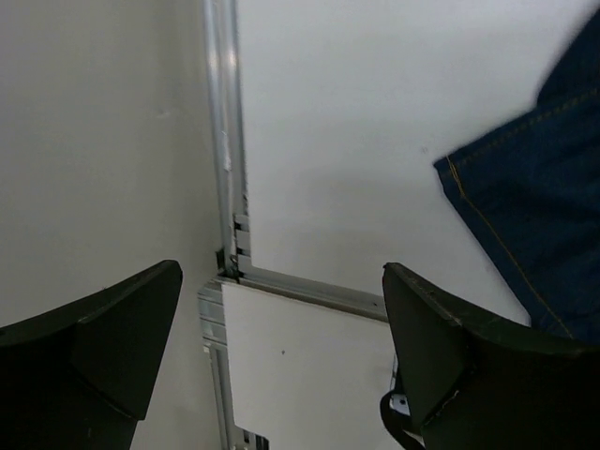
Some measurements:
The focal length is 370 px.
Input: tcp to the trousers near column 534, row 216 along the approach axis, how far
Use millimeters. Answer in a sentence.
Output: Along the gripper's pointing direction, the trousers near column 534, row 216 lies ahead of the fingertips by 83 mm.
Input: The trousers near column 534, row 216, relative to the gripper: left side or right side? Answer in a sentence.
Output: To center on the trousers near column 534, row 216, the arm must translate right.
